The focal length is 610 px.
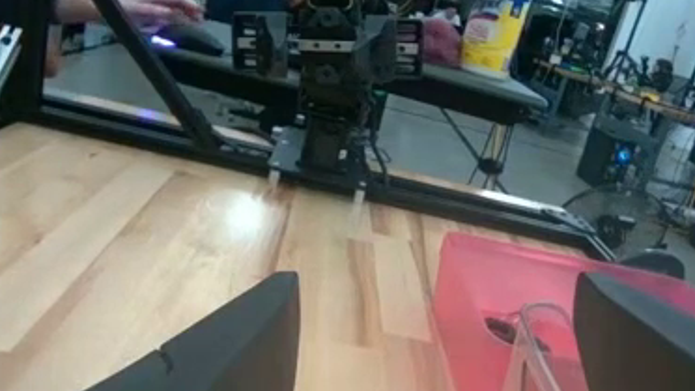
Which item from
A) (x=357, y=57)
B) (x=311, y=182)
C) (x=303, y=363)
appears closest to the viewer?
(x=303, y=363)

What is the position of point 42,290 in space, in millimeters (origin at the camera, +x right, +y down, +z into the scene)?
(-208, 65, 425)

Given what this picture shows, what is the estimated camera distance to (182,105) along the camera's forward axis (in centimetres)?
73.4

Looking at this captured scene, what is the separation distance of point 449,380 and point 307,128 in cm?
41.9

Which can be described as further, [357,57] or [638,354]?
[357,57]

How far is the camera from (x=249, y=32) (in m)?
0.584

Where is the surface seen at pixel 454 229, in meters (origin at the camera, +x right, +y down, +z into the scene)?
(0.134, 0.041, 0.742)

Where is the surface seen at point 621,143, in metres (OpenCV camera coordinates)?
(2.157, -0.412, 4.612)

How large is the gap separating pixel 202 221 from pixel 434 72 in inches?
23.50

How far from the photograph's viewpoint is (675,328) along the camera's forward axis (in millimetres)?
78

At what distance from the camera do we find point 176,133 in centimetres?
76.2

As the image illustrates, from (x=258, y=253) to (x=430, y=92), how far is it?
0.590 metres

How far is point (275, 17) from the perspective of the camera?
587 mm

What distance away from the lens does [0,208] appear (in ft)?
1.709

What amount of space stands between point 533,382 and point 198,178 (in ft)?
1.566

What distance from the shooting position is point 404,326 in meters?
0.493

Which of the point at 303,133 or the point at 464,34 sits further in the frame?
the point at 464,34

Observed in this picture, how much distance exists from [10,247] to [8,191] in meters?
0.107

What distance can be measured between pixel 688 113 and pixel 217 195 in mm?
4636

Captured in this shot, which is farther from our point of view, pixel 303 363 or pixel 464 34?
pixel 464 34

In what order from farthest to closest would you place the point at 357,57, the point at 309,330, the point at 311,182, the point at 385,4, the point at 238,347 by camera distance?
the point at 311,182
the point at 385,4
the point at 357,57
the point at 309,330
the point at 238,347

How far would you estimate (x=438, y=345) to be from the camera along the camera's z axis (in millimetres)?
477

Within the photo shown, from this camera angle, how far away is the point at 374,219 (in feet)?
2.306
